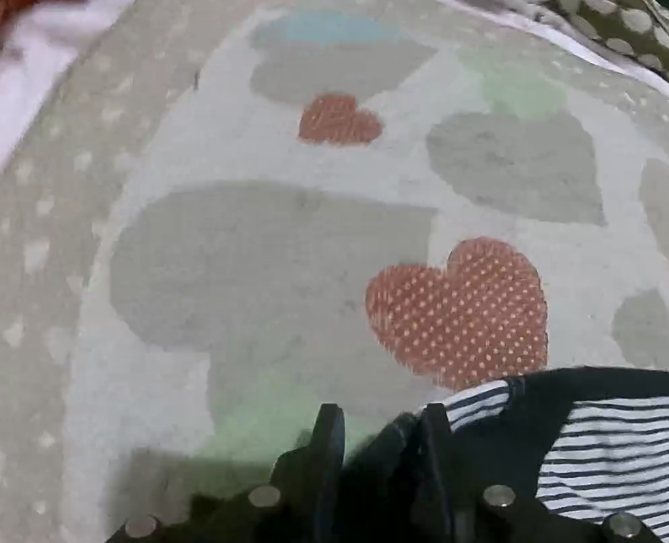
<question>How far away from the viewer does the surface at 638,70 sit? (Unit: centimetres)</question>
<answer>35.4 cm.</answer>
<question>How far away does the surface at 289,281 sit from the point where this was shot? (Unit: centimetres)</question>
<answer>17.4 cm or so.</answer>
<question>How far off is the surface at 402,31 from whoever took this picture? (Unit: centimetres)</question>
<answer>27.3 cm.</answer>
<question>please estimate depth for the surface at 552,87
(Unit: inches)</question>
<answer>About 10.6 in.</answer>
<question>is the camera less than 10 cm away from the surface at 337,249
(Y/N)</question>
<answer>N</answer>
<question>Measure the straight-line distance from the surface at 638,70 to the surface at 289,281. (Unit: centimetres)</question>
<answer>About 48.6 cm, straight-line.</answer>
